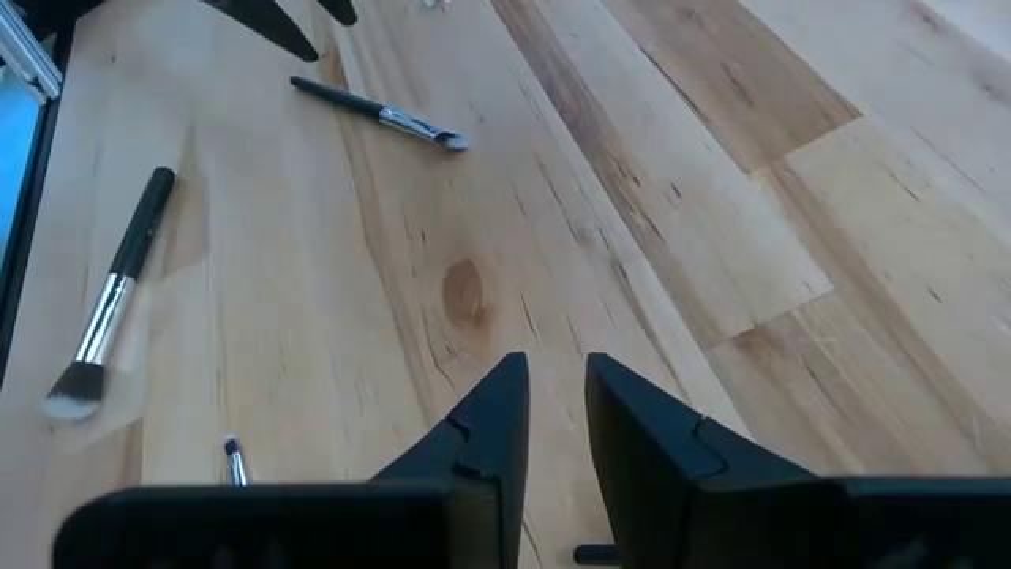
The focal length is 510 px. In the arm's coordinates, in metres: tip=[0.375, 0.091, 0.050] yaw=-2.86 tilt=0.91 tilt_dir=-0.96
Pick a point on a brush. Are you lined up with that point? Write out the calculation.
Brush: at (71, 403)
Where the gripper would land if it went straight down: (623, 427)
Gap right in the image ≈ -0.239 m
Gap up in the image ≈ 0.024 m
Image right, in the arm's axes = (cos(yaw), sin(yaw)) = (cos(-2.86), sin(-2.86)) = (-0.961, -0.278)
Image up, in the arm's axes = (-sin(yaw), cos(yaw)) = (0.278, -0.961)
Move = gap right × image right + gap up × image up = -0.239 × (-0.961, -0.278) + 0.024 × (0.278, -0.961) = (0.236, 0.043) m
Target = tip + move = (0.375, 0.091) + (0.236, 0.043) = (0.611, 0.134) m
Distance to move = √(0.236² + 0.043²) = 0.240 m
Lined up (within 0.02 m)? 0.240 ≥ 0.02, so no
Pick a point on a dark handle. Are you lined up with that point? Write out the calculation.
Dark handle: at (327, 94)
Where the gripper would land if it went straight down: (623, 427)
Gap right in the image ≈ -0.137 m
Gap up in the image ≈ 0.183 m
Image right, in the arm's axes = (cos(yaw), sin(yaw)) = (cos(-2.86), sin(-2.86)) = (-0.961, -0.278)
Image up, in the arm's axes = (-sin(yaw), cos(yaw)) = (0.278, -0.961)
Move = gap right × image right + gap up × image up = -0.137 × (-0.961, -0.278) + 0.183 × (0.278, -0.961) = (0.183, -0.138) m
Target = tip + move = (0.375, 0.091) + (0.183, -0.138) = (0.558, -0.047) m
Distance to move = √(0.183² + (-0.138)²) = 0.229 m
Lined up (within 0.02 m)? 0.229 ≥ 0.02, so no
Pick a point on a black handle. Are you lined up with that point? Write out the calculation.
Black handle: at (131, 255)
Where the gripper would land if it went straight down: (623, 427)
Gap right in the image ≈ -0.241 m
Gap up in the image ≈ 0.102 m
Image right, in the arm's axes = (cos(yaw), sin(yaw)) = (cos(-2.86), sin(-2.86)) = (-0.961, -0.278)
Image up, in the arm's axes = (-sin(yaw), cos(yaw)) = (0.278, -0.961)
Move = gap right × image right + gap up × image up = -0.241 × (-0.961, -0.278) + 0.102 × (0.278, -0.961) = (0.260, -0.031) m
Target = tip + move = (0.375, 0.091) + (0.260, -0.031) = (0.635, 0.060) m
Distance to move = √(0.260² + (-0.031)²) = 0.262 m
Lined up (within 0.02 m)? 0.262 ≥ 0.02, so no
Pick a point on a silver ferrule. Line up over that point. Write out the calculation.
Silver ferrule: at (114, 299)
Where the gripper would land if it went straight down: (623, 427)
Gap right in the image ≈ -0.243 m
Gap up in the image ≈ 0.078 m
Image right, in the arm's axes = (cos(yaw), sin(yaw)) = (cos(-2.86), sin(-2.86)) = (-0.961, -0.278)
Image up, in the arm's axes = (-sin(yaw), cos(yaw)) = (0.278, -0.961)
Move = gap right × image right + gap up × image up = -0.243 × (-0.961, -0.278) + 0.078 × (0.278, -0.961) = (0.255, -0.007) m
Target = tip + move = (0.375, 0.091) + (0.255, -0.007) = (0.630, 0.084) m
Distance to move = √(0.255² + (-0.007)²) = 0.255 m
Lined up to begin with (within 0.02 m)? 0.255 ≥ 0.02, so no
